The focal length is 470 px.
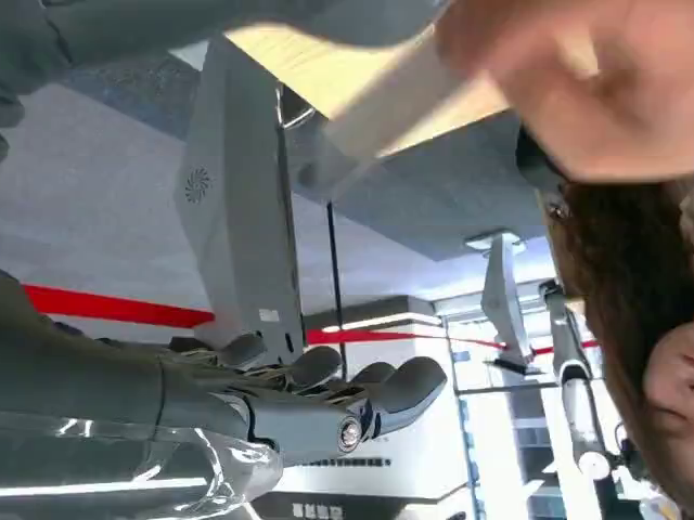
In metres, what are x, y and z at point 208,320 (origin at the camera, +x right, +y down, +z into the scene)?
(-0.329, 0.143, 1.087)

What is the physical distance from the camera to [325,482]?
5114 mm

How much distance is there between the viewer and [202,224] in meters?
1.119

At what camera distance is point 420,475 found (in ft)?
15.452

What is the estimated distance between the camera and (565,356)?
1643 mm

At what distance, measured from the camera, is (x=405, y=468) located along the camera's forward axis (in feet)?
15.701

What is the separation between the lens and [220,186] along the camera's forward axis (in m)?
1.106

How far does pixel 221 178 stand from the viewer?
43.83 inches

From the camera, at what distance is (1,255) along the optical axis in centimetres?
274.1

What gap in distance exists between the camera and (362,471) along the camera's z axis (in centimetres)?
496.5
